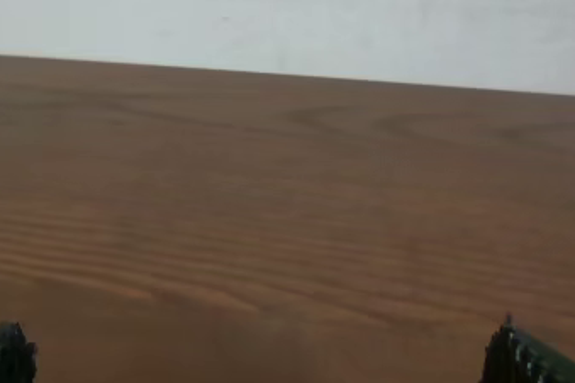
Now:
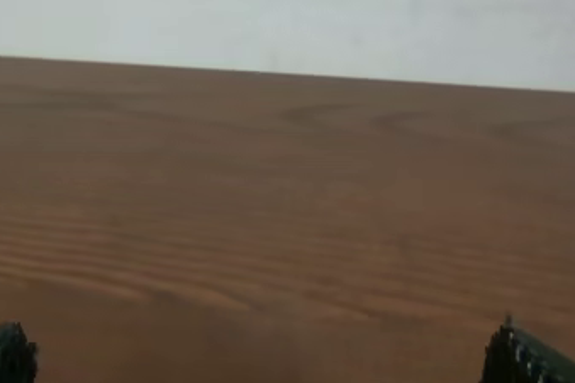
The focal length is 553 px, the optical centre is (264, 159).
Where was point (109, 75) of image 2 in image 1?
[117, 75]
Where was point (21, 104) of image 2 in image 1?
[29, 103]
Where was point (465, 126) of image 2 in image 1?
[473, 129]
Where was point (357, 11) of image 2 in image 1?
[365, 13]
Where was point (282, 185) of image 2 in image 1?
[289, 187]
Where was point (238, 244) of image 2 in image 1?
[245, 246]
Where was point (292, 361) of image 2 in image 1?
[299, 363]
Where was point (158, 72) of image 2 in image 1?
[166, 72]
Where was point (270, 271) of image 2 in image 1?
[277, 273]
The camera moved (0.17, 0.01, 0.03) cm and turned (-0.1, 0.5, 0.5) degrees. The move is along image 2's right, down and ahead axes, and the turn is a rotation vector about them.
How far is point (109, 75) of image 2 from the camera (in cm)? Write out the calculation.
Same point in image 1: (117, 75)
Lens distortion: small
With the camera's turn undone = (117, 75) rotated by (0.1, -0.5, -0.5) degrees = (111, 75)
Disparity in x = 111 - 109 = 2 px, too small to triangulate
Depth: about 60.1 cm
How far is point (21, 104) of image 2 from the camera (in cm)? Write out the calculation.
Same point in image 1: (29, 103)
Lens distortion: small
With the camera's turn undone = (29, 103) rotated by (0.1, -0.5, -0.5) degrees = (23, 104)
Disparity in x = 23 - 21 = 2 px, too small to triangulate
Depth: about 54.1 cm
